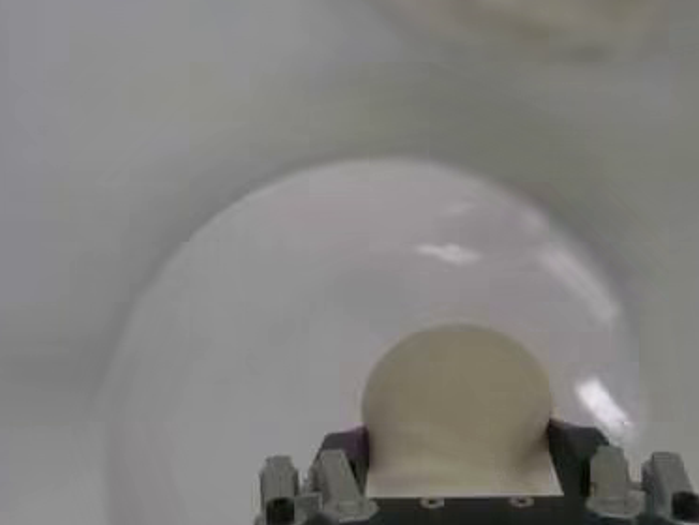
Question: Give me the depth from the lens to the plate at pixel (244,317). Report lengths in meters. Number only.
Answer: 0.350

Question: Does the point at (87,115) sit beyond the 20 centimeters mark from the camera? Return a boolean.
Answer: true

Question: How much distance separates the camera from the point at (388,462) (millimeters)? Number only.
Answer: 209

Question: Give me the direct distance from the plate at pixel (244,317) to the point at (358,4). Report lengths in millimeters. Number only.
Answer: 200

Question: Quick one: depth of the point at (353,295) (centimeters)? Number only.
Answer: 36.0

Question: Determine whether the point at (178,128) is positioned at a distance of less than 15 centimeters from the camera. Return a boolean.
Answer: false

